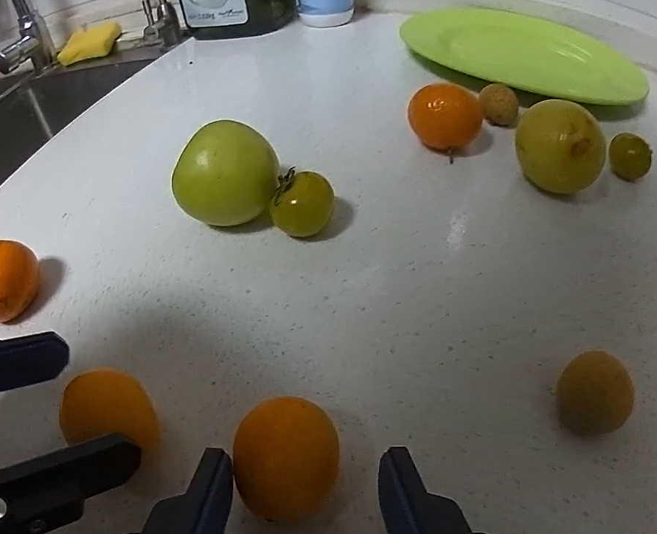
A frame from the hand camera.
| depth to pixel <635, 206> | 8.4 in. |
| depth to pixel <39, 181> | 11.1 in. |
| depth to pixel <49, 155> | 12.1 in. |
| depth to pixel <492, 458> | 5.1 in. |
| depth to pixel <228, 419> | 5.8 in. |
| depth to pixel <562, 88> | 11.8 in. |
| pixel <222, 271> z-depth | 7.7 in. |
